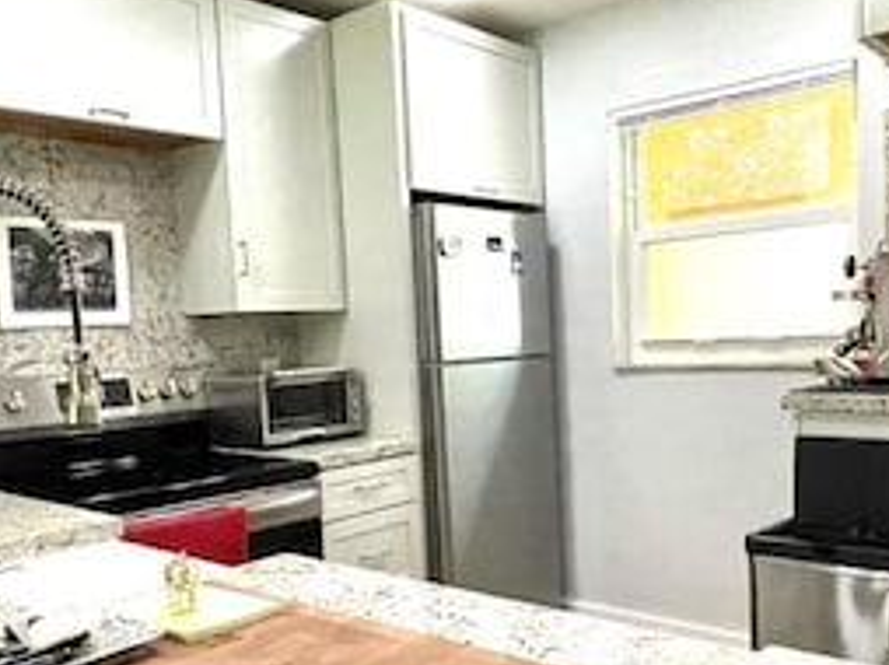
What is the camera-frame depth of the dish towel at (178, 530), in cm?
197.0
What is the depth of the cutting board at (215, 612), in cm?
87.4
